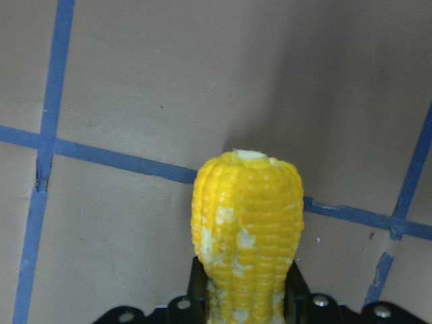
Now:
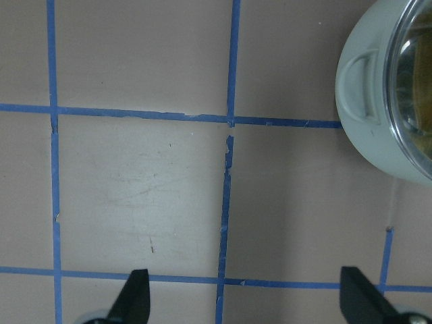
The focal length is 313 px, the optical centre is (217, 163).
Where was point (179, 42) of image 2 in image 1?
[340, 57]
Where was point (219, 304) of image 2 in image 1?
out of view
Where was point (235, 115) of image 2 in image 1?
[407, 219]
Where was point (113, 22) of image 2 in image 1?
out of view
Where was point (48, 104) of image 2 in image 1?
[38, 131]
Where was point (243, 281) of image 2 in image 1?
out of view
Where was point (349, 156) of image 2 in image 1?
out of view
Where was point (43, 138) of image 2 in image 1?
[14, 196]
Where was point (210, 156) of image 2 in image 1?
[341, 287]
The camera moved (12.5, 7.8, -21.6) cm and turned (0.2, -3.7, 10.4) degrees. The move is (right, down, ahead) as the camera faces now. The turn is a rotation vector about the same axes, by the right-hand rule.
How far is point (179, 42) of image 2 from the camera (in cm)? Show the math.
In image 1: (340, 57)
Lens distortion: small
Without the rotation = (340, 57) rotated by (-0.2, 3.7, -10.4) degrees = (342, 33)
Disparity in x = 342 − 179 = 163 px
Pixels from centre = 342 − 217 = 125 px
Depth = (focal length × move right − pixels from centre × move ahead) ÷ disparity = (313 × 12.5 − 125 × (-21.6)) ÷ 163 = (3912.5 − (-2700)) ÷ 163 = 6612.5 ÷ 163 = 40.6 cm
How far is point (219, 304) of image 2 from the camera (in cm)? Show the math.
In image 1: out of view, so can't triangulate
Depth by eye ≈ 46.5 cm
